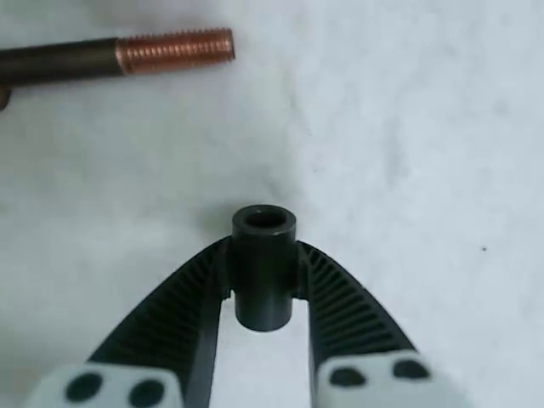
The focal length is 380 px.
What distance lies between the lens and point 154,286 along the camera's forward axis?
0.14 metres

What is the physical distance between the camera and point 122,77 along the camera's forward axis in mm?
115

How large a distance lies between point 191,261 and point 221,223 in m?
0.02

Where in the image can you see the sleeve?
[264,275]

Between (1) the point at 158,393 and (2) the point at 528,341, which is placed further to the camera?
(2) the point at 528,341

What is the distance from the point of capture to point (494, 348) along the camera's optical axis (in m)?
0.16

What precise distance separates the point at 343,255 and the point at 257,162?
46 mm

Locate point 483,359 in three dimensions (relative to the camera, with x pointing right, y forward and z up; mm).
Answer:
(85, 158, -64)

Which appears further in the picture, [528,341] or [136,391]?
[528,341]

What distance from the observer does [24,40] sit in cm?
11.0

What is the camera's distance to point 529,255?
0.460 ft

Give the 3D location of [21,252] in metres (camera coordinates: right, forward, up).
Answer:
(-0.090, 0.136, -0.017)

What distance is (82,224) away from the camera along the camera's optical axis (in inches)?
5.22

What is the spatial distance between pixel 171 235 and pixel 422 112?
9.2cm

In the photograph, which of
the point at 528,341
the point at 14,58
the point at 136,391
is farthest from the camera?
the point at 528,341

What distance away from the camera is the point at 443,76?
0.12 m

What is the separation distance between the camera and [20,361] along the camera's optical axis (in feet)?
0.51

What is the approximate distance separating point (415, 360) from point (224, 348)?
0.09m
